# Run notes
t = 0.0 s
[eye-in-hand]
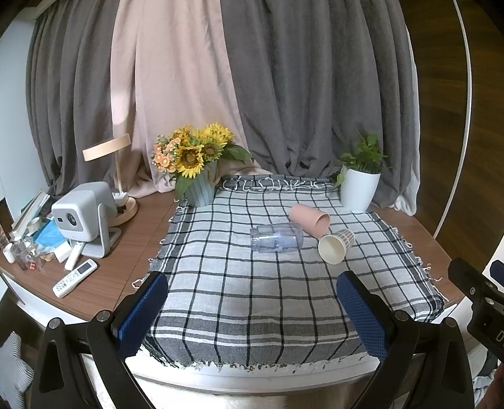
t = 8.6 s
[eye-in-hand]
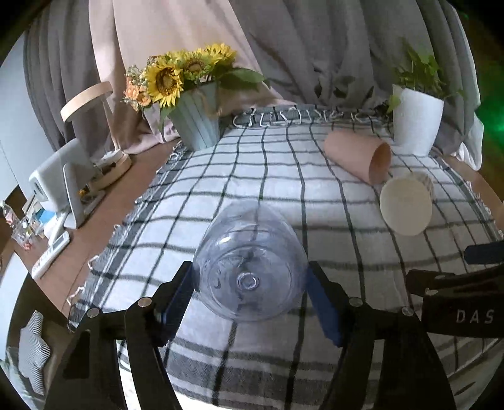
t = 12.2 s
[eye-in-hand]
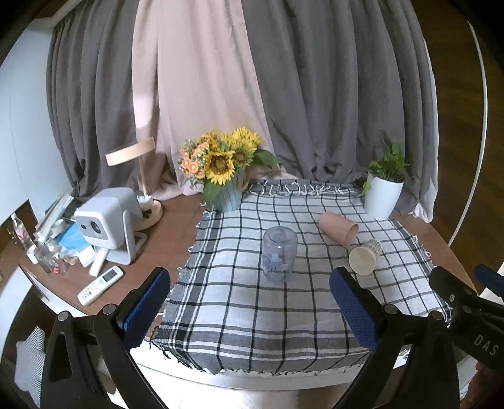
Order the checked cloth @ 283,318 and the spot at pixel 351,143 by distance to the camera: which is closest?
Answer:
checked cloth @ 283,318
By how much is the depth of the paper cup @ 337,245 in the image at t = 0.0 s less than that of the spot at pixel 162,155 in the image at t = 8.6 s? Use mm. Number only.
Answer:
83
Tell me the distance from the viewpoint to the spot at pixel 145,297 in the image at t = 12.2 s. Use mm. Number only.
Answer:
77
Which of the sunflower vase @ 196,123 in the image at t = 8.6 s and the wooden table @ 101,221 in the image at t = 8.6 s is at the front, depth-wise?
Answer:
wooden table
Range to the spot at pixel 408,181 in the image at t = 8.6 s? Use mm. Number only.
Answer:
160
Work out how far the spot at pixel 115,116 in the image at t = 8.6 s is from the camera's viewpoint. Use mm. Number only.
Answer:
512
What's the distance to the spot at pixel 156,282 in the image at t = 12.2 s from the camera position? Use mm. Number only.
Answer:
89
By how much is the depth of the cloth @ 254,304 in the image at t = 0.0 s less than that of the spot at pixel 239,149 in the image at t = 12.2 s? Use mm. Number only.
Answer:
158
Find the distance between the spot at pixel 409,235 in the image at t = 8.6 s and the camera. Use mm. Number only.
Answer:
178
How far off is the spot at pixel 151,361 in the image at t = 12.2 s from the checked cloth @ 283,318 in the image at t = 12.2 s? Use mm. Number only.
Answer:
287
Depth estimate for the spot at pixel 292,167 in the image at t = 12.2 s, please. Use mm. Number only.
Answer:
778
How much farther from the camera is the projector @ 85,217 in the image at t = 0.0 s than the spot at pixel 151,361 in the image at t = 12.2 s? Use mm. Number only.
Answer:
121
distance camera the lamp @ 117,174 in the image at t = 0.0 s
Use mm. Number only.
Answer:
693
